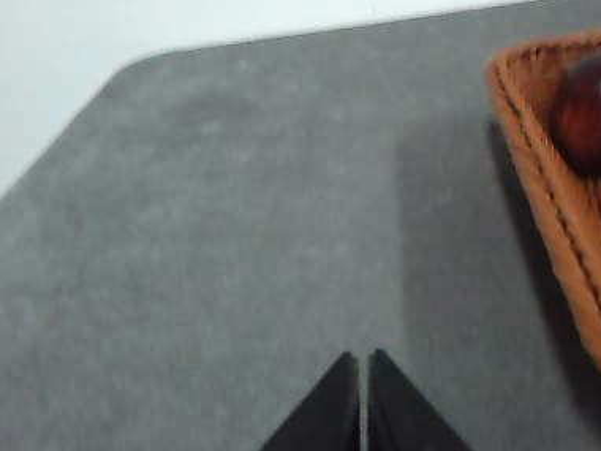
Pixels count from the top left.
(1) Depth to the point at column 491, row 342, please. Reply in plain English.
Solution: About 29.8 centimetres from the camera.
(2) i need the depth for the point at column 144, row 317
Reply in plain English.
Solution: That's 36.1 centimetres.
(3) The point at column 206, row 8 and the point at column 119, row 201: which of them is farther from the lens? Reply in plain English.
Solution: The point at column 206, row 8 lies farther out.
